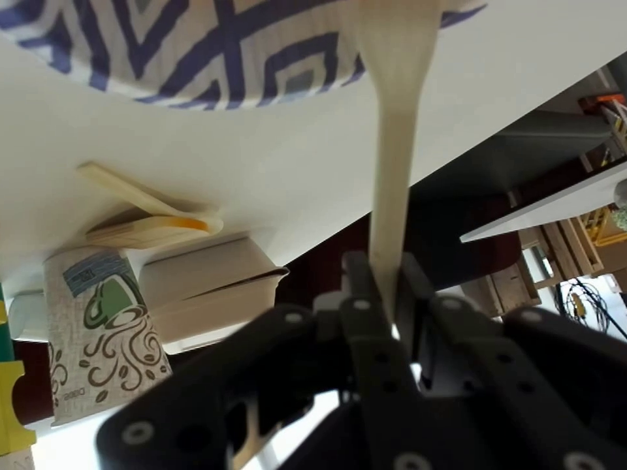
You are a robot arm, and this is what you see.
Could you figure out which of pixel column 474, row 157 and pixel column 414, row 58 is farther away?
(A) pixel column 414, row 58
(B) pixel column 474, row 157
B
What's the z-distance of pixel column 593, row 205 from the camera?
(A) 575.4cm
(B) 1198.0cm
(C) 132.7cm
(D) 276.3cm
C
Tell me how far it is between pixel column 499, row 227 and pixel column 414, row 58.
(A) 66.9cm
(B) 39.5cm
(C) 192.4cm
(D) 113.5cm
D
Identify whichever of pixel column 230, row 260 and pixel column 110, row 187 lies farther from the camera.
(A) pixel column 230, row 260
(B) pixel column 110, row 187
A
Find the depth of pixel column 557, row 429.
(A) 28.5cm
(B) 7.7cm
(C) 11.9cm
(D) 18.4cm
B
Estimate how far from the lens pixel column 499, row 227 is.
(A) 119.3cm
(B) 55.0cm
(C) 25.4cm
A
